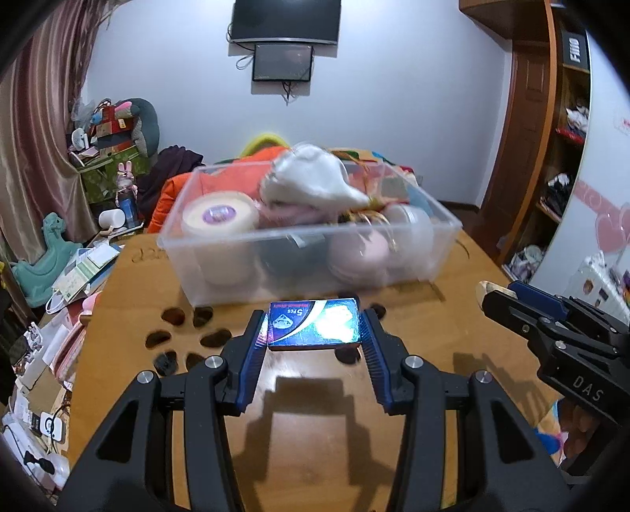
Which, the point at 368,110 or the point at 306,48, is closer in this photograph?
the point at 306,48

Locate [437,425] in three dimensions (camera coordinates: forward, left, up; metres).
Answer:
(0.046, -0.033, -0.046)

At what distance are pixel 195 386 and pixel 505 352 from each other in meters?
0.270

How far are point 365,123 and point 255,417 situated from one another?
192.8cm

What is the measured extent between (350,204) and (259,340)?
0.429 feet

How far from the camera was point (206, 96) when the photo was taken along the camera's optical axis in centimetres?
133.3

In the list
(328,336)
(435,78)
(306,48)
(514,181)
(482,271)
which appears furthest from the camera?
(514,181)

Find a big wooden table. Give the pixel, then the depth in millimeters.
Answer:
(323, 440), 122 millimeters

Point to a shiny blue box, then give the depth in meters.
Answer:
(314,323), 0.119 meters

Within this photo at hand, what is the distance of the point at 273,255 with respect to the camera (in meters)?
0.174

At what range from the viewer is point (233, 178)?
278 millimetres

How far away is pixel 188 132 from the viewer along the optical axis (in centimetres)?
145.5

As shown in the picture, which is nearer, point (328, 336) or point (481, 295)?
point (328, 336)

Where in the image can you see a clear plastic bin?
[315,252]

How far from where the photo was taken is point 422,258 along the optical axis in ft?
0.723

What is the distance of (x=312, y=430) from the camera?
127mm

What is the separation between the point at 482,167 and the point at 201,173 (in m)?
2.645

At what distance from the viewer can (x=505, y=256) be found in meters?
1.229

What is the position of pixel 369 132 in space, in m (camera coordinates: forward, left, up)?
(1.695, -0.424, 0.951)

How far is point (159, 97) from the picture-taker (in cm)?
122.5
